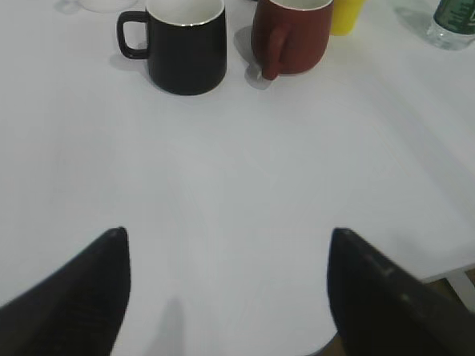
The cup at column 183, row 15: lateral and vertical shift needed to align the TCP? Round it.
left 0.04 m; up 0.06 m
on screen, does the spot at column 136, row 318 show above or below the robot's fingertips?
below
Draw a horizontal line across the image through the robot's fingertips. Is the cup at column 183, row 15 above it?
yes
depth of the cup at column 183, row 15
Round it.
0.44 m
